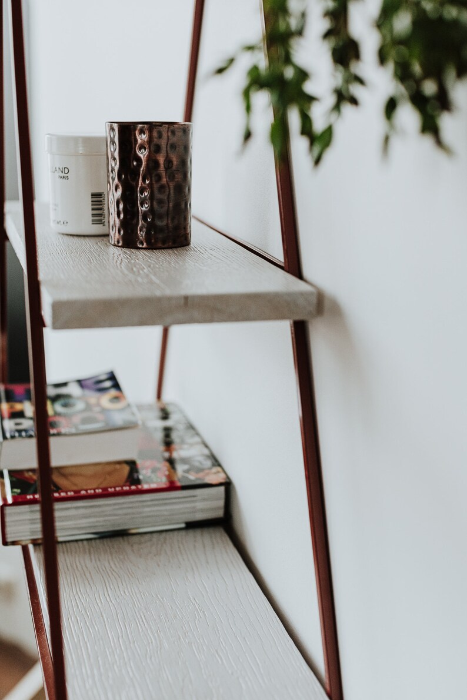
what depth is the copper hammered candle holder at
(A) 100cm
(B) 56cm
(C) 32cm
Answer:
(A) 100cm
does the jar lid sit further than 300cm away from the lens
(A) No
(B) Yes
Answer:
(A) No
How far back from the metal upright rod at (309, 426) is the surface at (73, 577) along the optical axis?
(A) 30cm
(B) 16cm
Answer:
(B) 16cm
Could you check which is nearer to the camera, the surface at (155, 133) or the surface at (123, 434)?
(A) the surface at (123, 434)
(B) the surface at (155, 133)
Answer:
(B) the surface at (155, 133)
